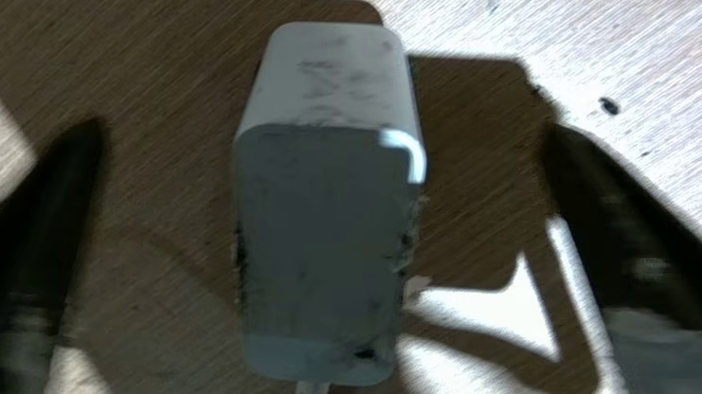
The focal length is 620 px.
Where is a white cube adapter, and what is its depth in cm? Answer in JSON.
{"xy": [329, 143], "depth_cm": 8.2}
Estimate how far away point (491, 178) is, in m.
0.14
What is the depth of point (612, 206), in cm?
9.6
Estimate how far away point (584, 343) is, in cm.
14.7
